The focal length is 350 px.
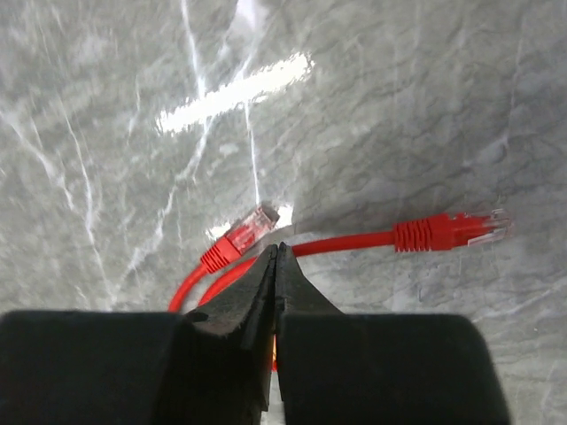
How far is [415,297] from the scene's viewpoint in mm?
162

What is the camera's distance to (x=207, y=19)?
0.445 ft

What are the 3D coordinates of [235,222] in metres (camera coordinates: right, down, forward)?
(-0.027, 0.006, 0.172)

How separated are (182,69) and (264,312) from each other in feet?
0.373

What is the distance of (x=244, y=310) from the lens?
3.14 inches

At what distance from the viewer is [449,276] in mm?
153

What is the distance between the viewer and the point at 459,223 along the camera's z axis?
13.5 centimetres

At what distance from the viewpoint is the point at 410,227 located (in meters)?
0.141

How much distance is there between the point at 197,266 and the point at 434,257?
119 millimetres

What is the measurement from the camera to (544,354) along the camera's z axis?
15.6 centimetres

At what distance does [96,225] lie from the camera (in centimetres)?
19.9

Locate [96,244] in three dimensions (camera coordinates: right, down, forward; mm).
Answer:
(-115, 20, 205)

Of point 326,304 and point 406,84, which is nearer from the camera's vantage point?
point 326,304

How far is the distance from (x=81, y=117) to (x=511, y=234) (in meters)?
0.202

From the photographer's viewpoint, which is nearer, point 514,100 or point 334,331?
point 334,331

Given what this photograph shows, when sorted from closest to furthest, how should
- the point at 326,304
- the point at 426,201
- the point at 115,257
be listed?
the point at 326,304 < the point at 426,201 < the point at 115,257

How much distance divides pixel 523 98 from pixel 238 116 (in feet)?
0.349

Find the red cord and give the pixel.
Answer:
(345, 242)
